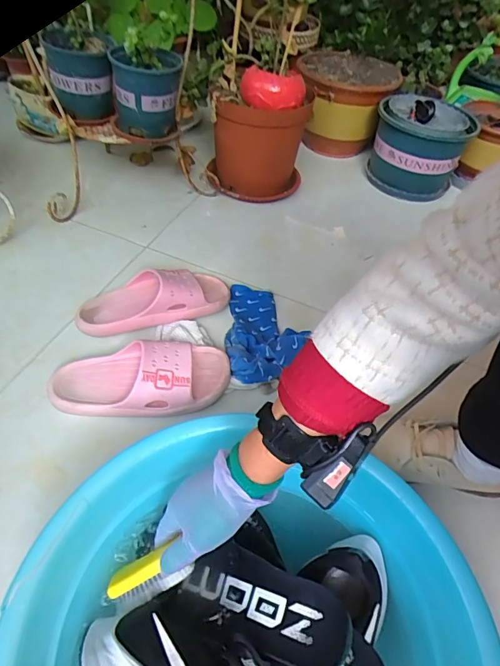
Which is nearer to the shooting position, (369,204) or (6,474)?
(6,474)

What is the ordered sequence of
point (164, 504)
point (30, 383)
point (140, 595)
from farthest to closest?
point (30, 383)
point (164, 504)
point (140, 595)

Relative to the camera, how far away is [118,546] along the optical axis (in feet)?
1.516

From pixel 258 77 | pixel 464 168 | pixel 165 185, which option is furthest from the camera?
pixel 464 168

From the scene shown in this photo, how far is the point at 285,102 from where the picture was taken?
0.879 m

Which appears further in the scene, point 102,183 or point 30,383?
point 102,183

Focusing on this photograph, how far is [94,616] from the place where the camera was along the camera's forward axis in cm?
42.8

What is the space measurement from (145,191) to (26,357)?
47.0 cm

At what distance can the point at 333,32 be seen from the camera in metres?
1.280

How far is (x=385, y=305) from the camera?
325 millimetres

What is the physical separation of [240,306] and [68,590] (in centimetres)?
50.4

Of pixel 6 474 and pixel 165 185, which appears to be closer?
pixel 6 474

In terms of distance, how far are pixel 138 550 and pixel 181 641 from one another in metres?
0.105

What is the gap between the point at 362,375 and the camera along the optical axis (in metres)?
0.348

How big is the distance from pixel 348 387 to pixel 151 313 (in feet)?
1.455

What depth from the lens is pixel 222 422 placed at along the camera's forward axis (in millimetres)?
490

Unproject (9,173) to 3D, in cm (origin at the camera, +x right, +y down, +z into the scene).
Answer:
(-54.0, -35.8, 98.2)

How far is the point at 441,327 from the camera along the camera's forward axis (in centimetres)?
30.4

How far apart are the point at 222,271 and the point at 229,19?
81.5 cm

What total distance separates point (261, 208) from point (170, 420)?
58.4cm

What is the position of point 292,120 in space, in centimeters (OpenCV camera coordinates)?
(8.9, -44.1, 90.5)

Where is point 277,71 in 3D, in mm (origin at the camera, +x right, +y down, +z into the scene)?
(56, -525, 877)

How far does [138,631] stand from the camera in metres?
0.398
